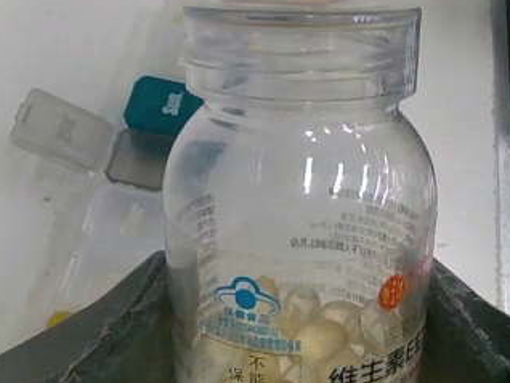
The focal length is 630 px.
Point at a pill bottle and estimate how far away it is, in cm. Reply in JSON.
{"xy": [302, 178], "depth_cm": 9.8}
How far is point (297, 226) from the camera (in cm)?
9.9
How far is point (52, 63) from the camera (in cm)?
31.9
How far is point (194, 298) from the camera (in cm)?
10.8
